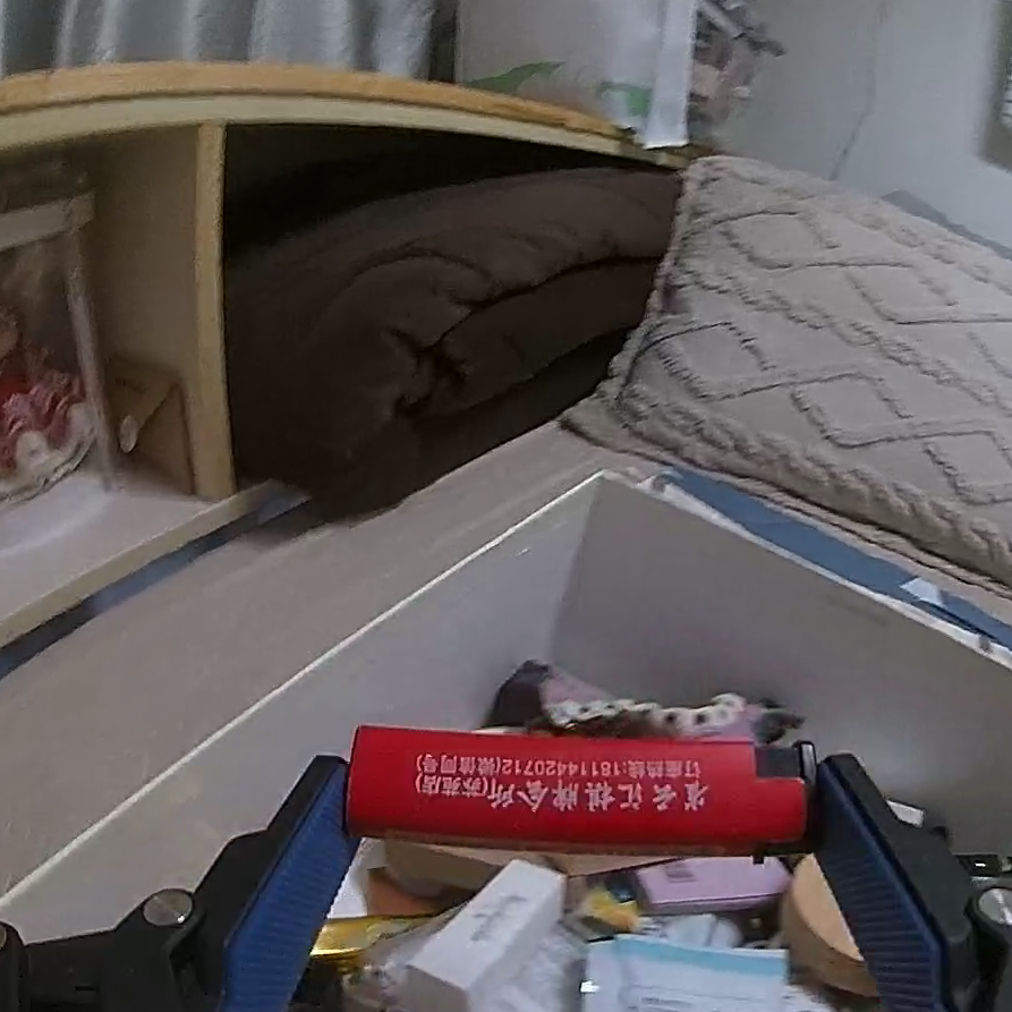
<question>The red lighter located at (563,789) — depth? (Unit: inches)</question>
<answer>It's 4.1 in away.</answer>
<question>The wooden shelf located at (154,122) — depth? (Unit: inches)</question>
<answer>It's 9.9 in away.</answer>
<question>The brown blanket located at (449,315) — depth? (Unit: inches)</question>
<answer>It's 16.8 in away.</answer>
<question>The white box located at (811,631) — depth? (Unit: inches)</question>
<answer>It's 11.5 in away.</answer>
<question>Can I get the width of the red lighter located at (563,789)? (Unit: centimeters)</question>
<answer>1.9 cm, roughly.</answer>
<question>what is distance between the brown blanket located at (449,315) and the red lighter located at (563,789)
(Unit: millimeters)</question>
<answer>It comes to 390 mm.</answer>
